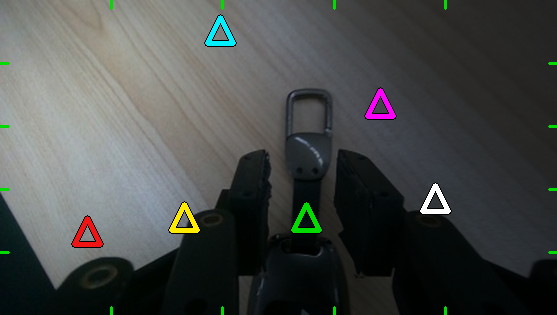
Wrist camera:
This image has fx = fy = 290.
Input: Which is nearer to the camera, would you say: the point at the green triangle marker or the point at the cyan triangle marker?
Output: The point at the green triangle marker.
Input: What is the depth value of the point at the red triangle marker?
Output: 14.4cm.
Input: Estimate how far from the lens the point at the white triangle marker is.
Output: 12.3cm.
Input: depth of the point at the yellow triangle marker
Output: 13.8cm.
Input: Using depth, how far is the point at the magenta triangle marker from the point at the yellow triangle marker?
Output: 10.7cm.
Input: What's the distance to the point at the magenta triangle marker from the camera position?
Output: 13.2cm.
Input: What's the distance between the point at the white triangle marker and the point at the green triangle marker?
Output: 5.7cm.
